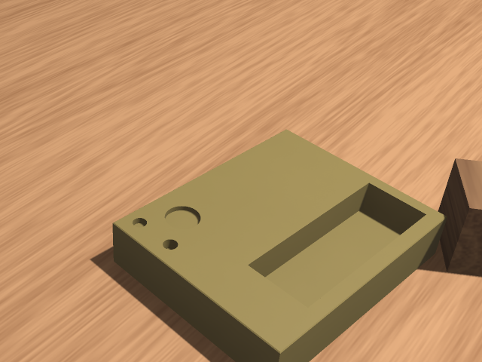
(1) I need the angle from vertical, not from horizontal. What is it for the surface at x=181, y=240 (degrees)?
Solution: 89
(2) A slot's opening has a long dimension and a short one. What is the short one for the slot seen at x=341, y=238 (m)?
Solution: 0.04
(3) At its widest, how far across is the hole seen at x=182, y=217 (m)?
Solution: 0.02
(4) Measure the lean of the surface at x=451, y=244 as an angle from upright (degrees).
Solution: 0
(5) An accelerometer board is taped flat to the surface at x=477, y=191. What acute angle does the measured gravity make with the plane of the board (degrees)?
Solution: 90
